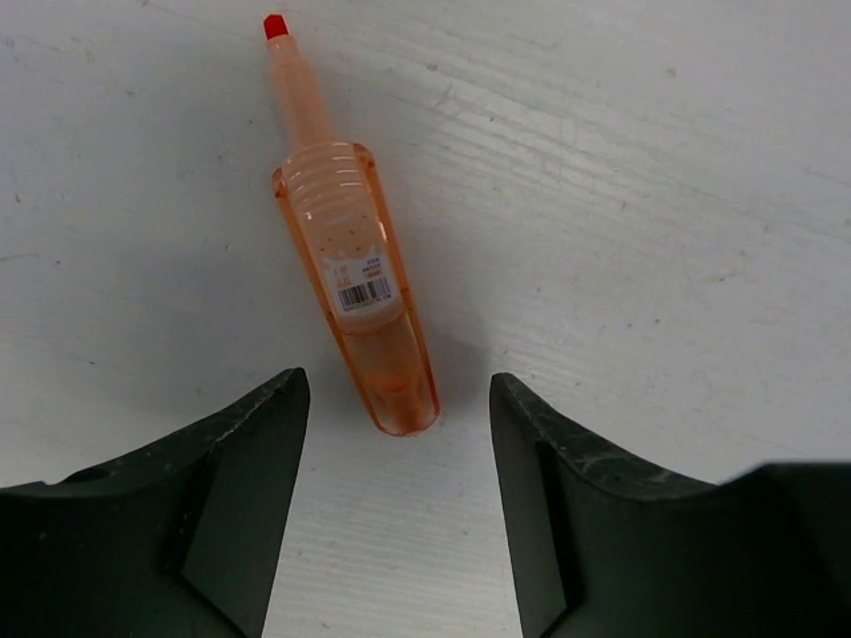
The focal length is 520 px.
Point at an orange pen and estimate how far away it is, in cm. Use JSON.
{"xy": [329, 196], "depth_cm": 13.0}
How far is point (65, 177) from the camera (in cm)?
13.6
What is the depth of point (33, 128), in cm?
13.1
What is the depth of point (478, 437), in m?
0.169
